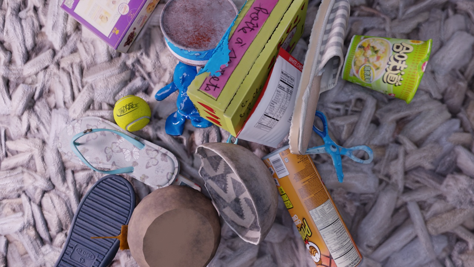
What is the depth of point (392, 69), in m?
0.473
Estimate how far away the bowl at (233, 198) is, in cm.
55.2
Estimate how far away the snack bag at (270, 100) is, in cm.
53.8
